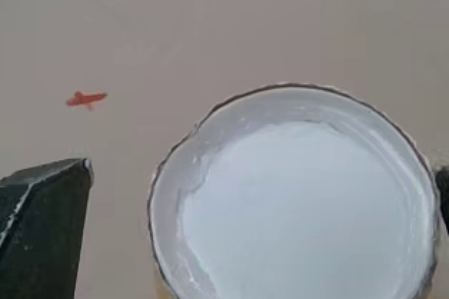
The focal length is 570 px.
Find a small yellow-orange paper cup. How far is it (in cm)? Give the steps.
Pixel: (293, 209)
Opposite edges: (154, 251), (434, 255)
Span in pixels = √((434 - 154)² + (255 - 251)²) = 280 px
Actual span ≈ 4.3 cm
Distance from the camera = focal length × actual span / span in pixels = 570 × 4.3 / 280 = 8.8 cm
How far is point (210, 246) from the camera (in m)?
0.088
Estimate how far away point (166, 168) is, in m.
0.098
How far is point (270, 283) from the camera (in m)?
0.086
